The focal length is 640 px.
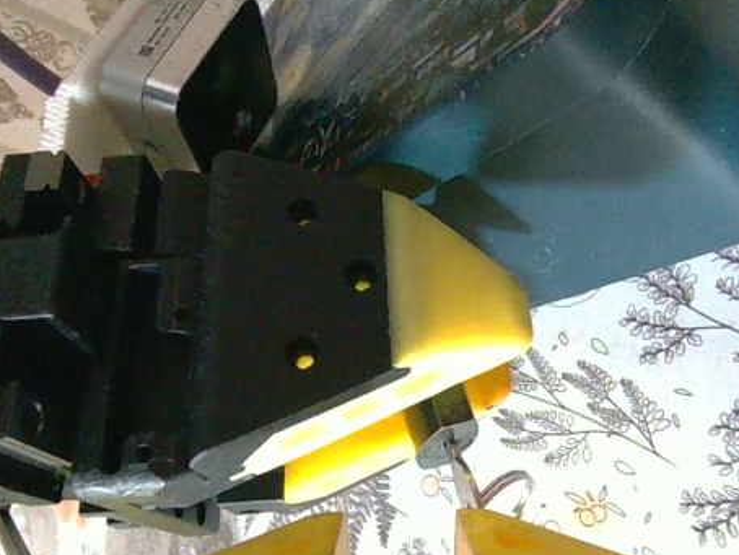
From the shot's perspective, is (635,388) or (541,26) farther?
(635,388)

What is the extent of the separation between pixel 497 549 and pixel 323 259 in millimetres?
58

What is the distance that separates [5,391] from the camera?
0.096 meters

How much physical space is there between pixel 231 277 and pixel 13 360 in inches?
1.42

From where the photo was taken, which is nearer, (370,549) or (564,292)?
(564,292)

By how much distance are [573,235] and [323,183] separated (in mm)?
57

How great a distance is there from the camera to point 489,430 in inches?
8.50

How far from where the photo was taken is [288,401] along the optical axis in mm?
102

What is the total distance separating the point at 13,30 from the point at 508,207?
679 mm

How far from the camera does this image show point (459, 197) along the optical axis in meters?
0.134

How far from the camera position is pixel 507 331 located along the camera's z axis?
0.404 feet

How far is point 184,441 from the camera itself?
0.350 feet

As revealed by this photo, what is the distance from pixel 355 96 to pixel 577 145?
0.052m

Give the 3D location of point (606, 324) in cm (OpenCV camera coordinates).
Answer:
(7.3, 1.5, 19.3)

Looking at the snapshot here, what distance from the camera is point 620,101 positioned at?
102 mm

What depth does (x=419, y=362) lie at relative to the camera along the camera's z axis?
0.107 metres

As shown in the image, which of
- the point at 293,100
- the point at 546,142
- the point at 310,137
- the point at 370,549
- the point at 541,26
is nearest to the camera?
the point at 541,26

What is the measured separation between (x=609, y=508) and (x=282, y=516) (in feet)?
0.546

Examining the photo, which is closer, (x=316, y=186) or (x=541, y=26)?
(x=541, y=26)

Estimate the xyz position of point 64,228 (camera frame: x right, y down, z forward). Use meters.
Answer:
(-0.050, -0.008, 0.107)

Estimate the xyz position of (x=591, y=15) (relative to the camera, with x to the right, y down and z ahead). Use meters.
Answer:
(0.032, -0.038, 0.091)

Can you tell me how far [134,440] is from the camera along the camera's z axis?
10.7 cm

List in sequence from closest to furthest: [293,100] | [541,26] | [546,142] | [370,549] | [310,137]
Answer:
[541,26] < [546,142] < [310,137] < [293,100] < [370,549]
